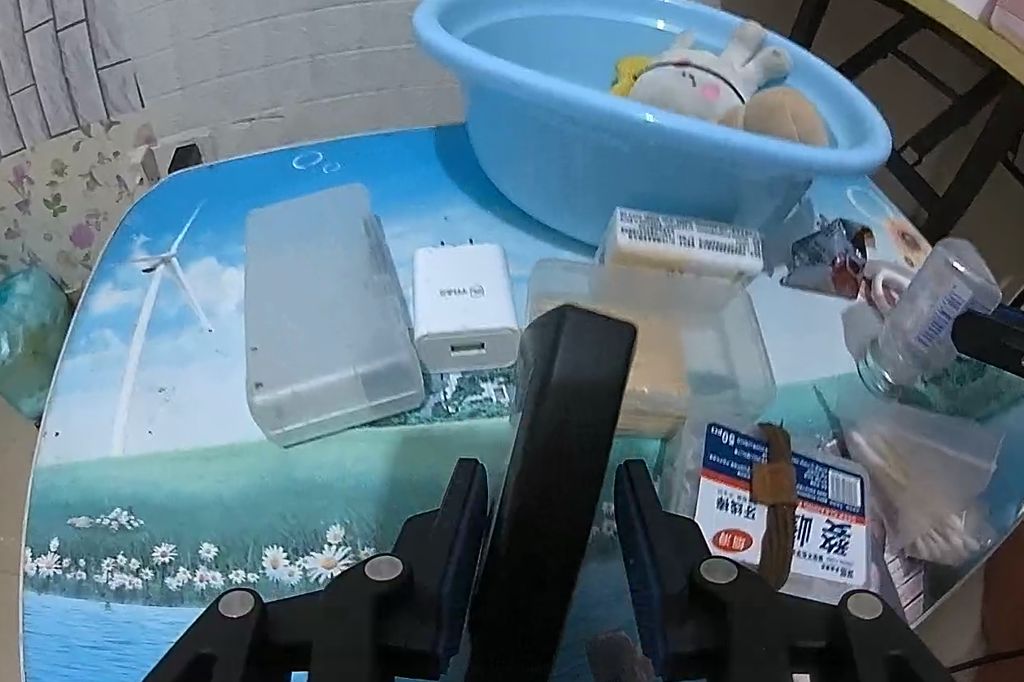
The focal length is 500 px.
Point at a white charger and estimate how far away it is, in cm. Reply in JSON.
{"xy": [460, 306], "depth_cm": 17.8}
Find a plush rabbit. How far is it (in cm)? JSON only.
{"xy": [700, 78], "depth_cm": 26.6}
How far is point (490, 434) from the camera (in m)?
0.18
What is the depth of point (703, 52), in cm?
28.0
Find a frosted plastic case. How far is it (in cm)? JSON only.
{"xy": [326, 314], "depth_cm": 16.4}
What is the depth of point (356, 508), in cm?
15.2
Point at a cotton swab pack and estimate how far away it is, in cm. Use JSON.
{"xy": [935, 495], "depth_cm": 14.7}
